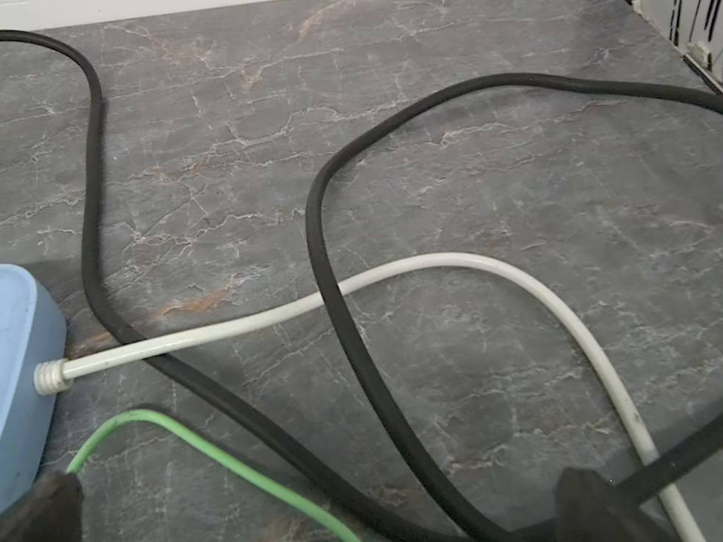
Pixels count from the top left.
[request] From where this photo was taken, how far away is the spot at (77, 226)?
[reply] Roughly 9.7 inches
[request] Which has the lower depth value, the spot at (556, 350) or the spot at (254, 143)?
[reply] The spot at (556, 350)
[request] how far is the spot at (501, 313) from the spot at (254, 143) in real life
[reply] Roughly 6.4 inches
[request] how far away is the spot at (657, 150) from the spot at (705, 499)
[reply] Roughly 6.3 inches
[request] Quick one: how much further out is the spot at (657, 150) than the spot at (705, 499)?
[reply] Roughly 3.5 inches
